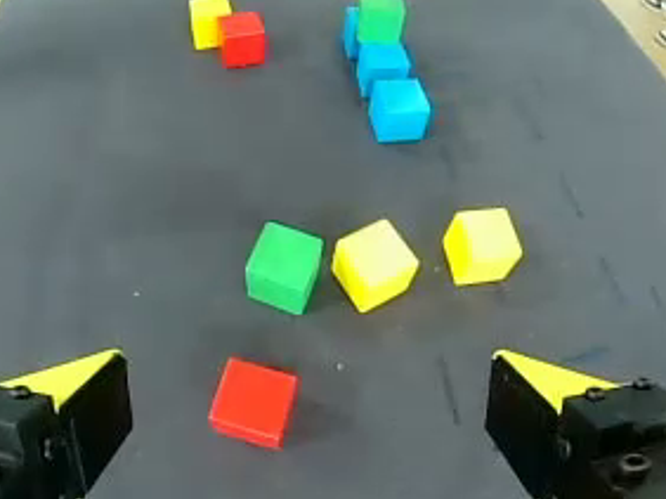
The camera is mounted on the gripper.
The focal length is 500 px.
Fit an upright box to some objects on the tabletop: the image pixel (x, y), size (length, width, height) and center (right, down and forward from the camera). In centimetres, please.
- green cube: [284, 266]; [3.3, 3.2, 3.1]; [-2.3, 1.2, 24.9] cm
- yellow cube: [374, 266]; [3.3, 3.2, 3.0]; [2.0, 1.2, 25.4] cm
- yellow cube: [480, 247]; [3.3, 3.2, 2.9]; [8.0, 0.2, 26.7] cm
- blue cube: [397, 107]; [3.3, 3.0, 3.0]; [4.2, -8.8, 31.6] cm

